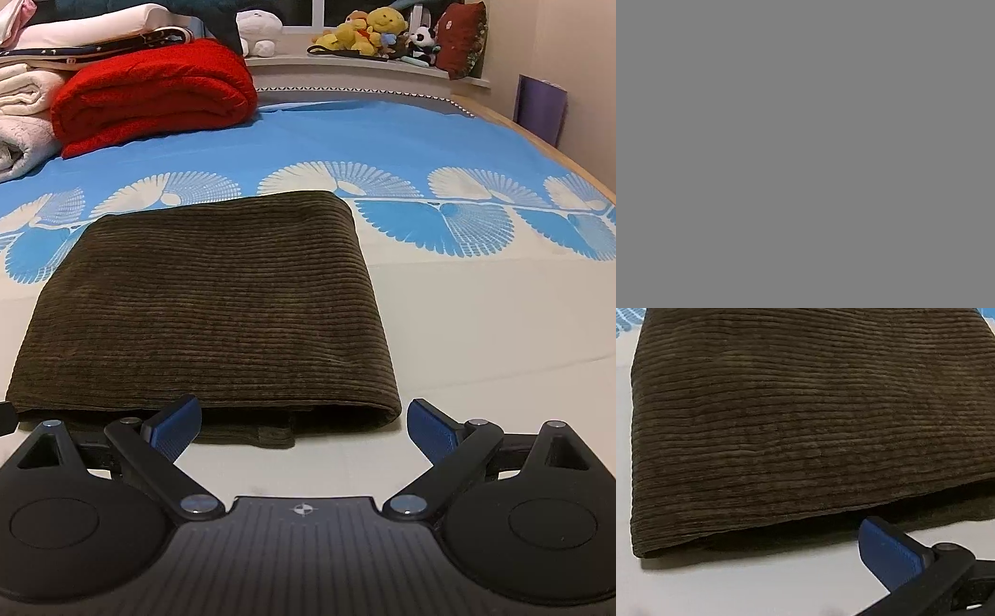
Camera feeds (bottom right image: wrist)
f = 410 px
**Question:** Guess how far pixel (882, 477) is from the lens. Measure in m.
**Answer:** 0.274 metres.

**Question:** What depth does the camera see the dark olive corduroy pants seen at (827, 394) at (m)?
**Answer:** 0.301 metres.

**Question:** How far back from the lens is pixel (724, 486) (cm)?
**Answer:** 25.0 centimetres.

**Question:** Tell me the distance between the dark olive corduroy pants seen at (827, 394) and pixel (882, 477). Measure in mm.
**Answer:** 74 millimetres.

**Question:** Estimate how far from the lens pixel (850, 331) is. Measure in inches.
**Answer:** 13.9 inches.

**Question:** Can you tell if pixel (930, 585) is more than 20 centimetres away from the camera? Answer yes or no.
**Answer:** No.

